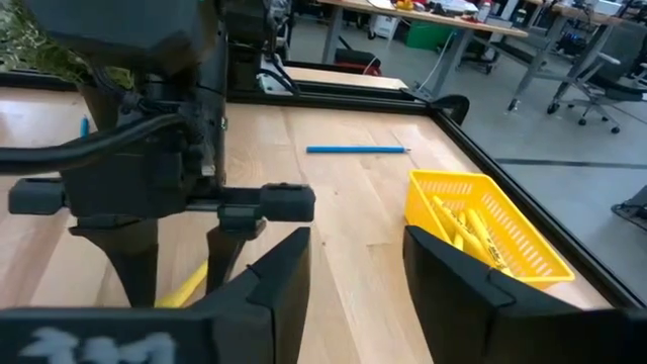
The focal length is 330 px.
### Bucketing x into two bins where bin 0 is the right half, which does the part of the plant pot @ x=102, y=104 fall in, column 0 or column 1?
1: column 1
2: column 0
1: column 1

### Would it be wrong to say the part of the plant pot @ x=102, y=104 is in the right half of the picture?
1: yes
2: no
1: yes

